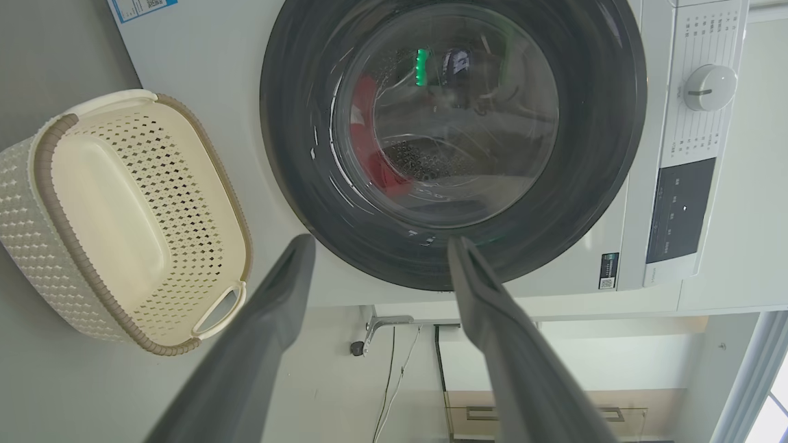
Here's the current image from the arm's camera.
Side to side, the width of the control dial is about 51 millimeters.
The estimated depth of the control dial from the camera is 337 millimeters.
